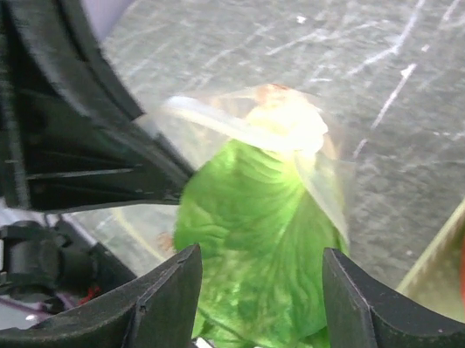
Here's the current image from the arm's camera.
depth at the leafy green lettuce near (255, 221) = 19.6 cm
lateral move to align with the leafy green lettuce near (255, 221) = 0.5 cm left
